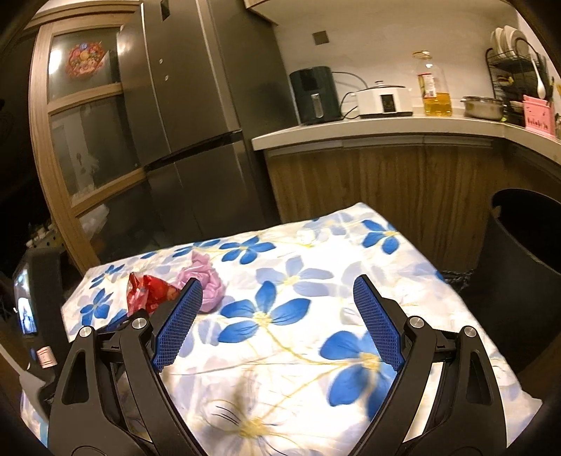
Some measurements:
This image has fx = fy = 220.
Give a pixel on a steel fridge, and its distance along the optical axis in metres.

<196, 140>, 0.76 m

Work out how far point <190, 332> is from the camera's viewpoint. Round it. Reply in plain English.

It's roughly 0.21 m from the lens.

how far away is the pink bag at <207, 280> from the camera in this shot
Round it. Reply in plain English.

Depth: 0.25 m.

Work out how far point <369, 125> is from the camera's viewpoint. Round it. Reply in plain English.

Roughly 0.60 m.

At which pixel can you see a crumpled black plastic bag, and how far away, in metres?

I can't answer that: there isn't a crumpled black plastic bag in the photo.

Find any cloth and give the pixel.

<298, 315>

